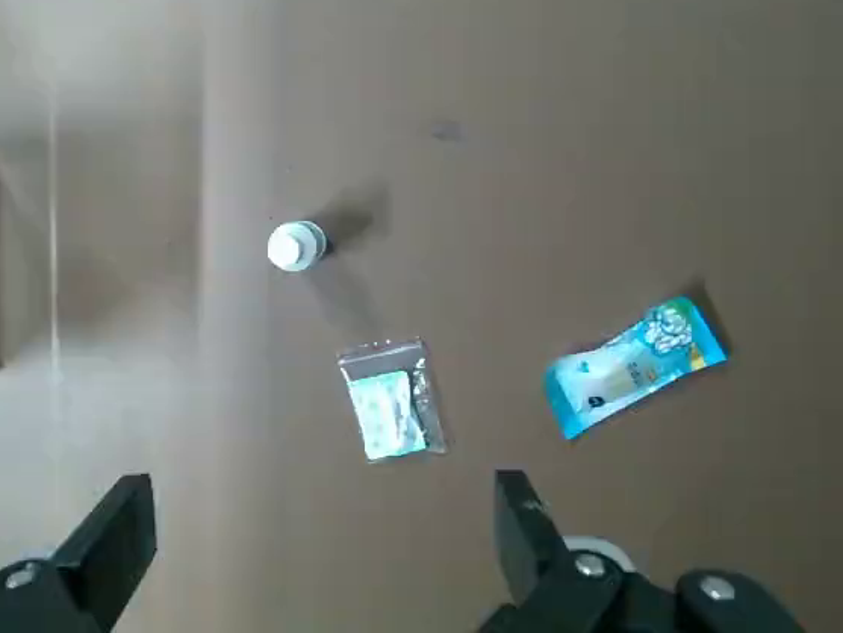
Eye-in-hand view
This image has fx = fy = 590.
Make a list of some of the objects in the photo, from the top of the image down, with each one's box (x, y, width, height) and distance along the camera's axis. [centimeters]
white bottle: [268, 221, 60, 52]; 52.6 cm
blue snack packet: [545, 297, 181, 142]; 57.0 cm
clear plastic bag: [339, 339, 107, 123]; 62.2 cm

